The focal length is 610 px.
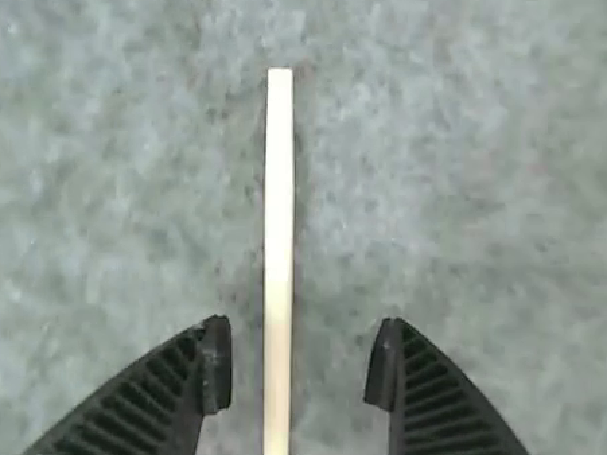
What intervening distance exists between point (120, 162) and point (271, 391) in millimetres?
56

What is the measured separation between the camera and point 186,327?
127 millimetres

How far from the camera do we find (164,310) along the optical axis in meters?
0.125

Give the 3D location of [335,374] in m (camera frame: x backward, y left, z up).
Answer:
(-0.133, -0.007, -0.032)

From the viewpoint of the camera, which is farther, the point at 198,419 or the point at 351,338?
the point at 351,338

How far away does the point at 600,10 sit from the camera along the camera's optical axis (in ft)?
0.385

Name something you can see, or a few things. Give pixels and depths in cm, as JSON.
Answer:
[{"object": "loose chopstick", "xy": [279, 251], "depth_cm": 12.0}]

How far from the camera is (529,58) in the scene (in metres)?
0.118

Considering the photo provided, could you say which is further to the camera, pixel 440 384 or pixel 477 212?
pixel 477 212

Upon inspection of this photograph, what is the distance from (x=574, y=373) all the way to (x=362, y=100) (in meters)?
0.078

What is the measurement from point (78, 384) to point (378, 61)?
91mm

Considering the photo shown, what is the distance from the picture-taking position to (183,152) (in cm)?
11.7

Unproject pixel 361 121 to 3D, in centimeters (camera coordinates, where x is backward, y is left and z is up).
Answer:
(-11.8, -1.1, 2.0)

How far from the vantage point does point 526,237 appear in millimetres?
128

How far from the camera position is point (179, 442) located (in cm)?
9.5

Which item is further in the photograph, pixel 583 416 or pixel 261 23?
pixel 583 416

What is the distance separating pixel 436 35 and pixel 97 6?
0.205ft

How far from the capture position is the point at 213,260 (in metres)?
0.123
